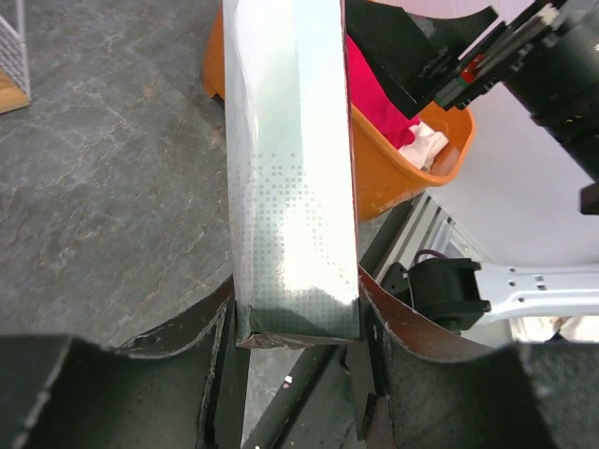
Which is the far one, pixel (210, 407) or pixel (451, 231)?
pixel (451, 231)
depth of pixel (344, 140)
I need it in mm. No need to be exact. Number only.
112
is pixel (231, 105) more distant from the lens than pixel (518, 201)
nope
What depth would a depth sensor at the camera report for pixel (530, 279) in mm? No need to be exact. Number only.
397
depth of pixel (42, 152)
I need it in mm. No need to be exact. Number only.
371
